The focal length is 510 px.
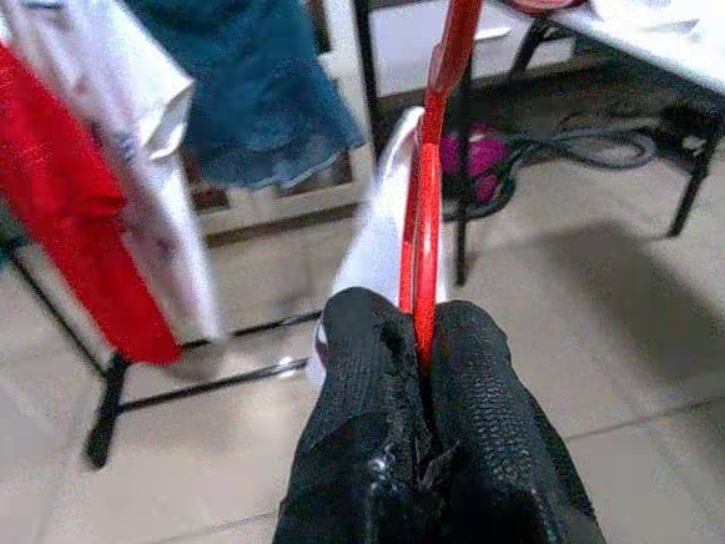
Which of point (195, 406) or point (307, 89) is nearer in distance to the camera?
point (307, 89)

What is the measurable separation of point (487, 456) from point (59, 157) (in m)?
0.682

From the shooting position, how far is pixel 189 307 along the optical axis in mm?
841

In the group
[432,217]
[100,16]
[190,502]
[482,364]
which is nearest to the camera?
[482,364]

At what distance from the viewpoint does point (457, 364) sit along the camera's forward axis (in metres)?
0.071

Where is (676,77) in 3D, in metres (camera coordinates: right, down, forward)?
(0.213, -0.131, 0.335)

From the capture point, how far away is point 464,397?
66 mm

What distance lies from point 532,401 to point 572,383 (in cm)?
90.5

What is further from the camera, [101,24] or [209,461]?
[209,461]

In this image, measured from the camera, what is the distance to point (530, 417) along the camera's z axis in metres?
0.063

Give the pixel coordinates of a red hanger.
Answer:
(427, 191)

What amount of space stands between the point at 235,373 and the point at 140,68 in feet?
2.012

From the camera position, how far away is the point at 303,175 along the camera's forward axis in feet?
2.523

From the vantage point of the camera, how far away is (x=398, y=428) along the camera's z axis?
0.060 metres

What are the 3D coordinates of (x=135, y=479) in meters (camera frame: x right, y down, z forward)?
(-0.393, 0.359, 0.876)

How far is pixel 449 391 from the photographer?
2.67 inches

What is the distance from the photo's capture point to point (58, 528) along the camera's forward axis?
2.757ft

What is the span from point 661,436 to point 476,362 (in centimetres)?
91.0
